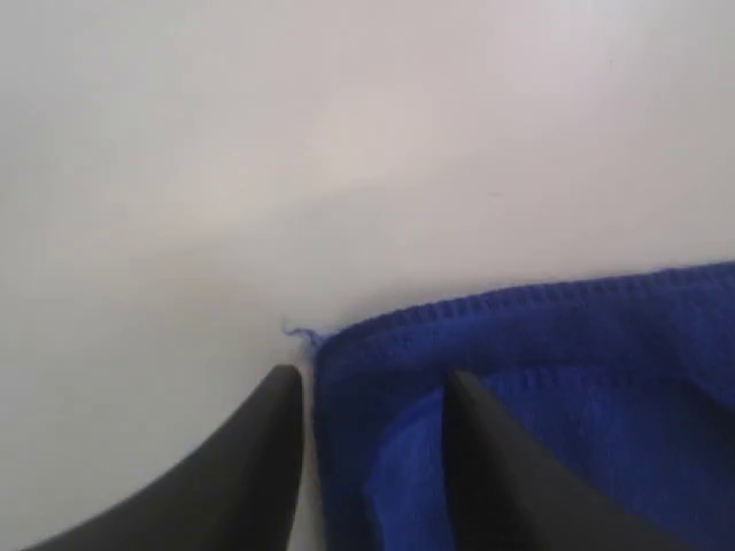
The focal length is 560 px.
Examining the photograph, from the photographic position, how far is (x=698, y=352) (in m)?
0.162

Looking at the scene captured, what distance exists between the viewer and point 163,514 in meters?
0.063

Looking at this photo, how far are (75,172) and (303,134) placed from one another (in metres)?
0.073

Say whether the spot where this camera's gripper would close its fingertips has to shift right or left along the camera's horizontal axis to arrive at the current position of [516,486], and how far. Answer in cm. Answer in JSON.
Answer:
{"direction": "right", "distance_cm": 2.0}

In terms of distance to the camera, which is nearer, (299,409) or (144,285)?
(299,409)

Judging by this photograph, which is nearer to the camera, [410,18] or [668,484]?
[668,484]

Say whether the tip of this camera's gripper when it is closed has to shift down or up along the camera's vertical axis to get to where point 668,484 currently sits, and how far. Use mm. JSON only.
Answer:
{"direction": "down", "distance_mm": 32}

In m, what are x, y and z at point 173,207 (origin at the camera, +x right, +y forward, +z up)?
(-0.060, 0.178, 0.014)

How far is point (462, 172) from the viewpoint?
7.17 inches

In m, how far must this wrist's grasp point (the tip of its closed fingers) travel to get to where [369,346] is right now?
0.040

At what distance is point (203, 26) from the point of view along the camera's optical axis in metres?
0.193

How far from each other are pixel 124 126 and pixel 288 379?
0.122 m

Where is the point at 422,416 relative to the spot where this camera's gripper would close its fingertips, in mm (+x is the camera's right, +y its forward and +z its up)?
(16, 37, -14)

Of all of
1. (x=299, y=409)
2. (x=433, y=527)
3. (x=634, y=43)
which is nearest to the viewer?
(x=299, y=409)

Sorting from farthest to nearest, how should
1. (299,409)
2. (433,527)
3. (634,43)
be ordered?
(634,43) → (433,527) → (299,409)

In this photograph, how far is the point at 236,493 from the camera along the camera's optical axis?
6.9 centimetres

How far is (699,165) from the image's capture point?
184 mm

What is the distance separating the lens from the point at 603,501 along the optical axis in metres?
0.072

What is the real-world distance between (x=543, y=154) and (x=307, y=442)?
0.116 metres

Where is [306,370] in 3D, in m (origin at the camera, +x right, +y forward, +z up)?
(-0.017, 0.165, -0.035)

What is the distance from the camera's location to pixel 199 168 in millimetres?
181

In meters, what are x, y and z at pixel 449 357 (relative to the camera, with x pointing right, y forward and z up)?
(0.024, 0.160, -0.030)

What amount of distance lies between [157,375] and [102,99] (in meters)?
0.092

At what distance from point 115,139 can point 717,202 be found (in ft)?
0.631

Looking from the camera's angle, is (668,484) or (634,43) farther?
(634,43)

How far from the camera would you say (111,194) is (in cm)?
17.9

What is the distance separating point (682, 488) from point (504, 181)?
10.0 cm
